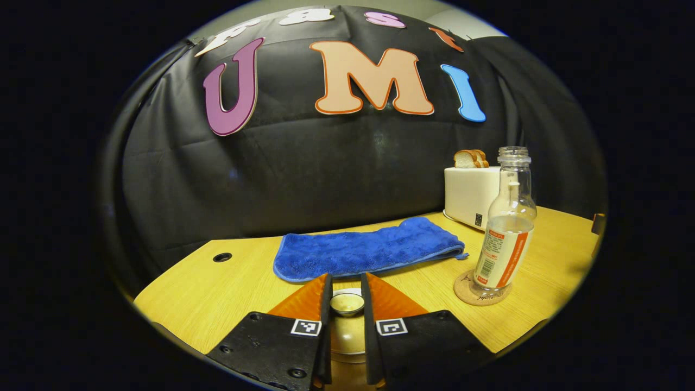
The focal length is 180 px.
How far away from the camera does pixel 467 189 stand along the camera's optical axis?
34.6 cm

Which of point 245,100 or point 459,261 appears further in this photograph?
point 245,100

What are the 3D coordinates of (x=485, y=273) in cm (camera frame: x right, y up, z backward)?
(15.1, -9.2, -12.8)

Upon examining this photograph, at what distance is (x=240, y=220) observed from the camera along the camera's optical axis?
1.405 ft

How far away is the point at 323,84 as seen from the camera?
355 millimetres

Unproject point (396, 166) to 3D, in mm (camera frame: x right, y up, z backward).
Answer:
(129, 98, -443)

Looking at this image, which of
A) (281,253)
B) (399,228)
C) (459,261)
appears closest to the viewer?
(459,261)

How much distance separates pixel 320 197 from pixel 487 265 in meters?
0.396

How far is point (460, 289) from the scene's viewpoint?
6.39 inches

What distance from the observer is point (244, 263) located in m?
0.302

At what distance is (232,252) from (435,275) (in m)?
0.445

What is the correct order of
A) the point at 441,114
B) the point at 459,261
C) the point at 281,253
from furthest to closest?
the point at 441,114, the point at 281,253, the point at 459,261

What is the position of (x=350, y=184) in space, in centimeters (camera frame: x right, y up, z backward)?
(0.7, 4.4, -44.4)

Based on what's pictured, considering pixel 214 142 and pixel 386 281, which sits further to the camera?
pixel 214 142

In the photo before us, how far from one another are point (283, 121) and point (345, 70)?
227mm

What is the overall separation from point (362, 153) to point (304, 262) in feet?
1.047

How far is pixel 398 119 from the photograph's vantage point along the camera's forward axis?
1.341 feet

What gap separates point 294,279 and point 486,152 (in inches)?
28.68

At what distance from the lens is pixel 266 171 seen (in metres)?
0.408

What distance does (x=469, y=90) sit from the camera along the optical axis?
413 millimetres

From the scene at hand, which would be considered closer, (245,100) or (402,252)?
(402,252)

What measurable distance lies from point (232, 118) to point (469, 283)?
1.984ft

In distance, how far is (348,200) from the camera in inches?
17.91
